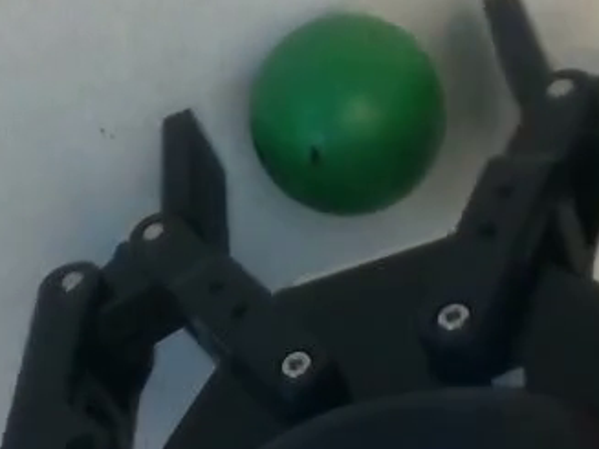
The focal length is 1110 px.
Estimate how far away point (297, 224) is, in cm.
29.0
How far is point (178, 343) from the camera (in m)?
0.313
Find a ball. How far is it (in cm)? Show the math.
Location: (345, 112)
Opposite edges: (347, 11), (347, 215)
Size in pixels = 215 - 11 = 204 px
Actual size: about 4.4 cm
Depth = focal length * actual size / size in pixels = 1110 * 4.4 / 204 = 23.9 cm
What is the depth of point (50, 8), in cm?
25.9
